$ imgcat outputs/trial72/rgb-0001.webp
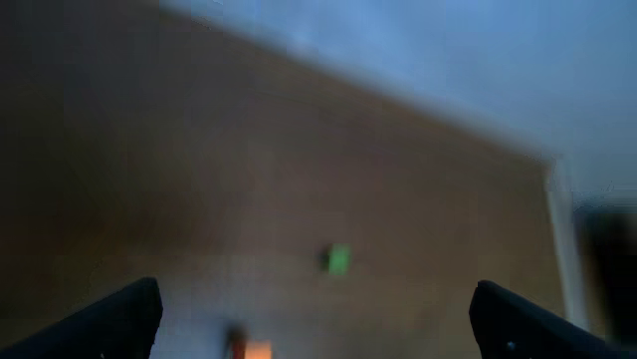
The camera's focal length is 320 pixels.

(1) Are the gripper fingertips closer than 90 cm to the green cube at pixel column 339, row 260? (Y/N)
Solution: Y
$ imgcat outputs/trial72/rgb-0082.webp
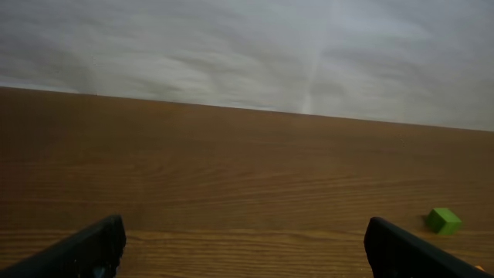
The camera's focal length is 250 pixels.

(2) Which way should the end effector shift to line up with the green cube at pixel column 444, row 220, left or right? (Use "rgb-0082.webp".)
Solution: It's right for the green cube at pixel column 444, row 220.
